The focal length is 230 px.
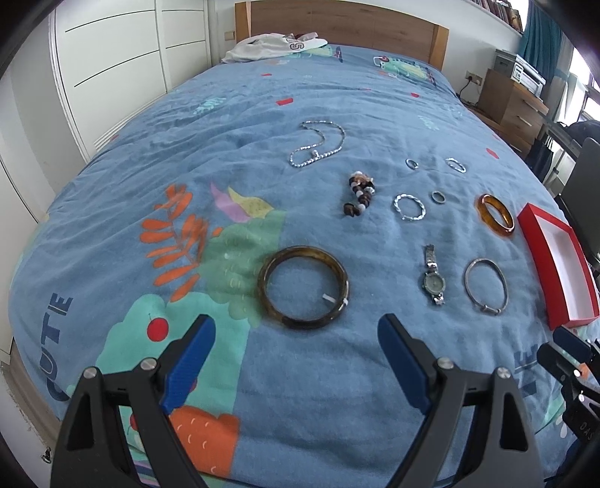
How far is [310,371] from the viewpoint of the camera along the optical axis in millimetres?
152

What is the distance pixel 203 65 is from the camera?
49.11 inches

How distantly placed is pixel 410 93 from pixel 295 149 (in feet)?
2.279

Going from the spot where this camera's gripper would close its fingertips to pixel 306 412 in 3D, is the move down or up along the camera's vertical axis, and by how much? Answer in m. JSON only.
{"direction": "down", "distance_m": 0.078}

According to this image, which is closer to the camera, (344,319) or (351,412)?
(351,412)

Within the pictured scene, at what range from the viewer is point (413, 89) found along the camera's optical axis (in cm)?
68.2

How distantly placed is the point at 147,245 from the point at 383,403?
269mm

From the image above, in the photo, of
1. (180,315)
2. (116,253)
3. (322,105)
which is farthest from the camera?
(322,105)

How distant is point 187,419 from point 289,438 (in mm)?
78

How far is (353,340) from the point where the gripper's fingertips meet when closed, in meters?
0.065

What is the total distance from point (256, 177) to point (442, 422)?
0.276m

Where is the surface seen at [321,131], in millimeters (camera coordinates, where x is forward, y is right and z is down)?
(335, 39, -196)

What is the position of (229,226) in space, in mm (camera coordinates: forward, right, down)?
(224, -68, -26)

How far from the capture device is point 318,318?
17.3 cm

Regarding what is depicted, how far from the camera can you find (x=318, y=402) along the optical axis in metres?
0.139

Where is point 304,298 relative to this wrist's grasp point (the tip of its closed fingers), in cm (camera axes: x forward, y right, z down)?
(5.5, 0.6, 0.3)

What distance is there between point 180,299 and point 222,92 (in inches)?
23.41

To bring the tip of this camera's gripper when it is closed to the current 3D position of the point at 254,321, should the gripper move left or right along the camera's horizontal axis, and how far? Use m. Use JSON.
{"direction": "left", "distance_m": 0.033}

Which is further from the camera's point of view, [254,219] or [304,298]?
[254,219]

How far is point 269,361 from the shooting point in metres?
0.156

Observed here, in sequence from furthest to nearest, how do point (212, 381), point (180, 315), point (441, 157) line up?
point (441, 157), point (180, 315), point (212, 381)

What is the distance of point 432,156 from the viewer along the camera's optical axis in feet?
1.046

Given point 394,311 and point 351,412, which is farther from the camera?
point 394,311

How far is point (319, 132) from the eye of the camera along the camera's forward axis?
33.3 centimetres

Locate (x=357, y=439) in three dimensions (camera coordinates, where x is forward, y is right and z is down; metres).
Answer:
(0.122, 0.044, 0.135)

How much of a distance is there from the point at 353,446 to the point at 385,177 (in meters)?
0.294

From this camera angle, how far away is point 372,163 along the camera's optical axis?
288 millimetres
